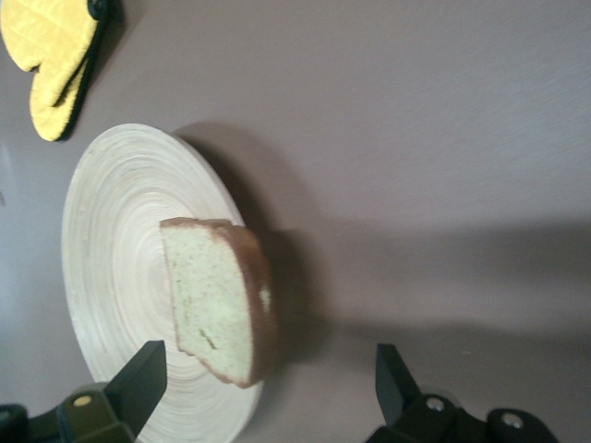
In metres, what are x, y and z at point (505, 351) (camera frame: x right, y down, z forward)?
(0.111, 0.069, 0.189)

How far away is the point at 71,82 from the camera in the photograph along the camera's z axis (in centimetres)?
41.3

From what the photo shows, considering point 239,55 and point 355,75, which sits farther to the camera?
point 239,55

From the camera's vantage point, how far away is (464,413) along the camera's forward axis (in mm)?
106

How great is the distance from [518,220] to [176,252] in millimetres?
233

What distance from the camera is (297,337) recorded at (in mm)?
273

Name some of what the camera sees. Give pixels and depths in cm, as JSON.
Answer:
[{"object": "bread", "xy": [217, 296], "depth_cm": 23.1}]

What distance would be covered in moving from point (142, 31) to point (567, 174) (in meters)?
0.374

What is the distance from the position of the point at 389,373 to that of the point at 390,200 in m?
0.117

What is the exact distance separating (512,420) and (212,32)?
0.316 metres

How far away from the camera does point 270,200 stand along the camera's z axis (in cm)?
27.5

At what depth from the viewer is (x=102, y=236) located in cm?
38.6

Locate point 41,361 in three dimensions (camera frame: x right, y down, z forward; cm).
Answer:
(-44.5, 24.0, 61.4)

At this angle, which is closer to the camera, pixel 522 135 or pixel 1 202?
pixel 522 135

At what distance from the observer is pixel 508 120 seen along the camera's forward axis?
0.584ft

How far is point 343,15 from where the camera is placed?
225mm

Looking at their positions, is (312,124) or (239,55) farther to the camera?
(239,55)

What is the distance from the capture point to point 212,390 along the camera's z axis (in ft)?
0.992
